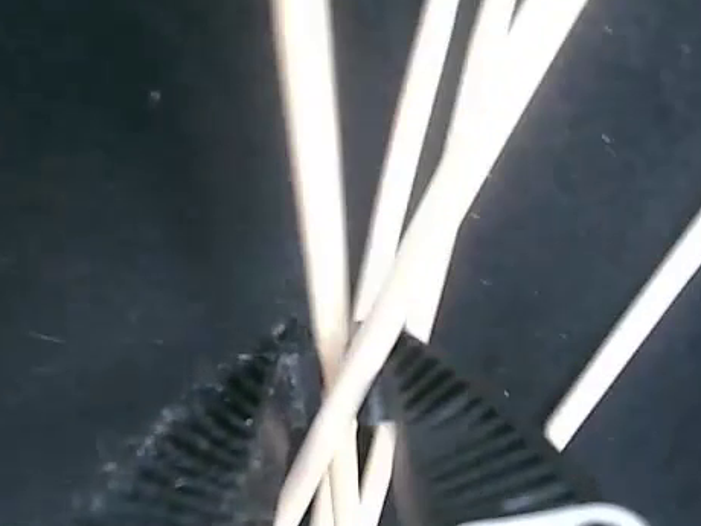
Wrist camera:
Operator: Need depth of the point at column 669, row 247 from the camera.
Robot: 159 millimeters
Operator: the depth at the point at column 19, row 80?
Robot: 123 millimeters
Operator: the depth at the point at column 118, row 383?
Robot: 151 millimeters
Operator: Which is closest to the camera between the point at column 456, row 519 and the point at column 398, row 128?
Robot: the point at column 456, row 519
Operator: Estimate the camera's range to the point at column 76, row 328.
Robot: 144 millimeters
